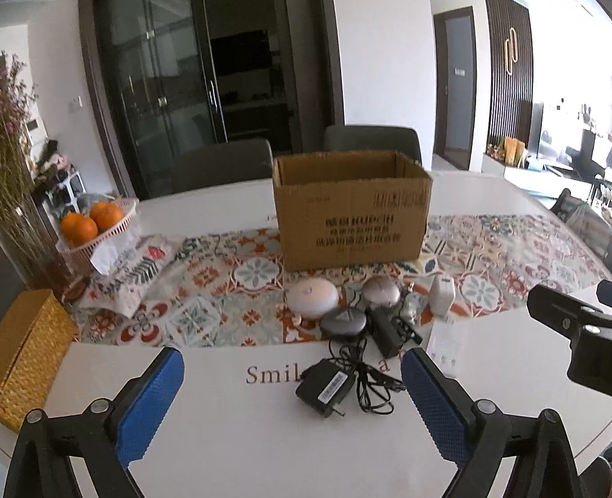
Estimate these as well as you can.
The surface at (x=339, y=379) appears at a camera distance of 25.7 centimetres.
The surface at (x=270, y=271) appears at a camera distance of 45.8 centimetres.
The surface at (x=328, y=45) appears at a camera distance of 121.6 centimetres.
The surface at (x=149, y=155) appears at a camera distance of 160.8 centimetres.
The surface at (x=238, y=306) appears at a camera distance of 39.8 centimetres.
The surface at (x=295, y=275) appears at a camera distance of 44.5 centimetres.
